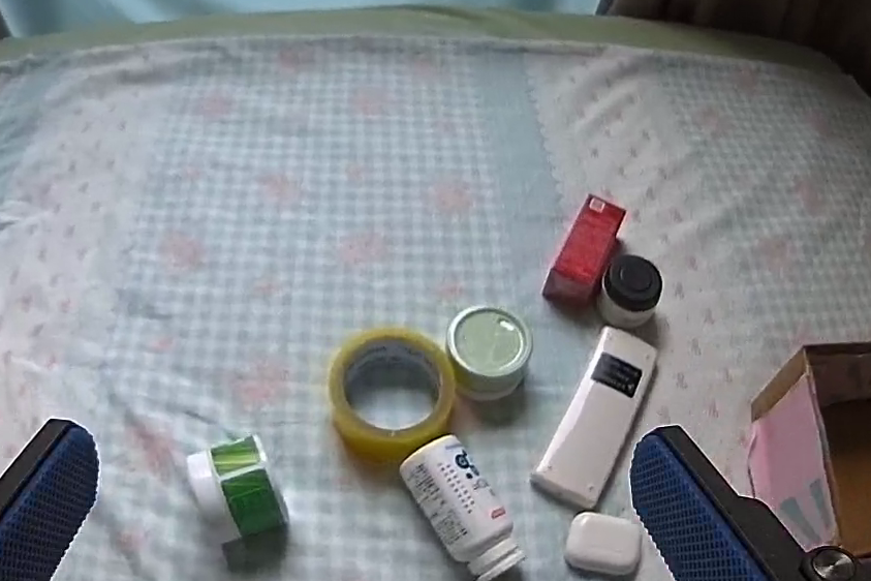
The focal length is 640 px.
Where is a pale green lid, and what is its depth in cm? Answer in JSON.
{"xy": [489, 353], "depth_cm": 48.6}
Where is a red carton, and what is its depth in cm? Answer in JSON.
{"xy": [585, 262], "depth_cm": 53.5}
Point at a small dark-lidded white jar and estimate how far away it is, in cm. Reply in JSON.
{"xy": [631, 291], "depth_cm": 51.2}
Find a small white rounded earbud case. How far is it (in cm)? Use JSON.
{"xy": [602, 543], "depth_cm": 40.7}
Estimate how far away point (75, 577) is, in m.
0.399
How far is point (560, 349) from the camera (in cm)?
52.6
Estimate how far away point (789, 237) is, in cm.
58.9
